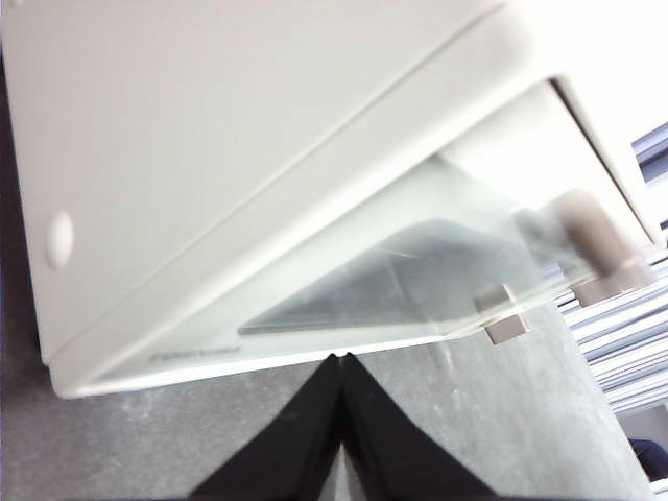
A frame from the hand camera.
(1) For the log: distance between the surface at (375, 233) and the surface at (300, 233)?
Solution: Around 28 mm.
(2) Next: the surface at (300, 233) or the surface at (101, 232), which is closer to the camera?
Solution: The surface at (300, 233), I think.
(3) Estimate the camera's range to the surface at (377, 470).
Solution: It's about 70 mm away.
